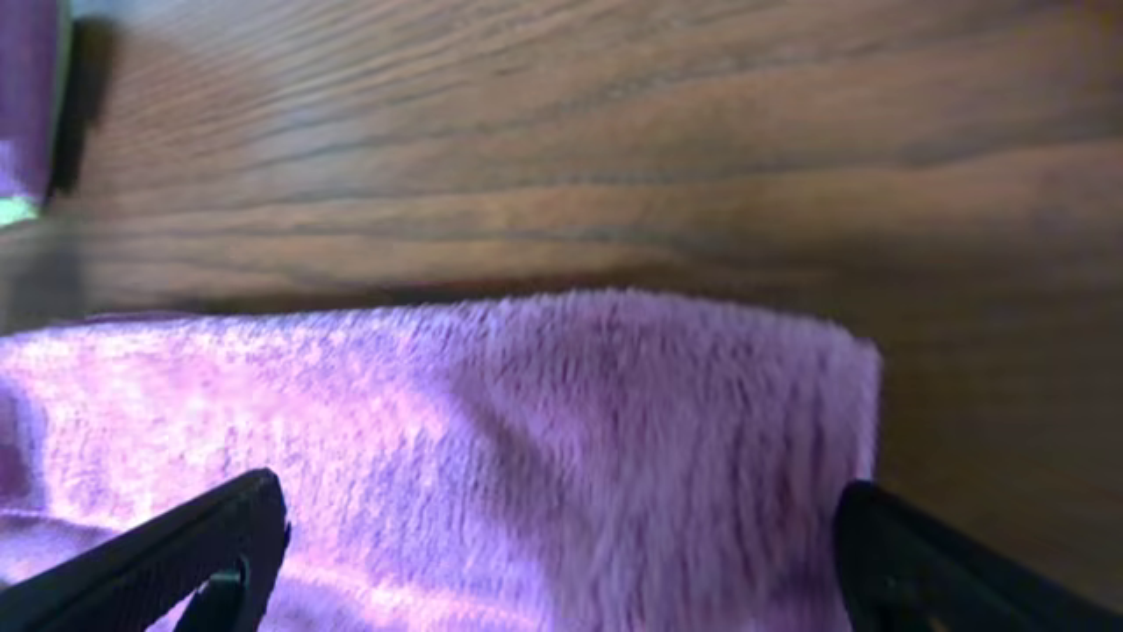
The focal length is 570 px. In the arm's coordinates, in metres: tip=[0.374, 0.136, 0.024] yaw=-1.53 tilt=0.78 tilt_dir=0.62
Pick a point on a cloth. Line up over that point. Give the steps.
Cloth: pixel (567, 459)
Where the gripper would land: (599, 510)
Gap right in the image ≈ -0.007 m
Gap up in the image ≈ 0.009 m
Image right, in the arm's axes = (cos(yaw), sin(yaw)) = (cos(-1.53), sin(-1.53)) = (0.041, -0.999)
Image up, in the arm's axes = (-sin(yaw), cos(yaw)) = (0.999, 0.041)
Move = gap right · image right + gap up · image up = -0.007 · (0.041, -0.999) + 0.009 · (0.999, 0.041) = (0.009, 0.007) m
Goal = tip + move = (0.374, 0.136) + (0.009, 0.007) = (0.383, 0.143) m
Length of the move = √(0.009² + 0.007²) = 0.011 m
Lined up before moving (within 0.02 m)? 0.011 < 0.02, so yes
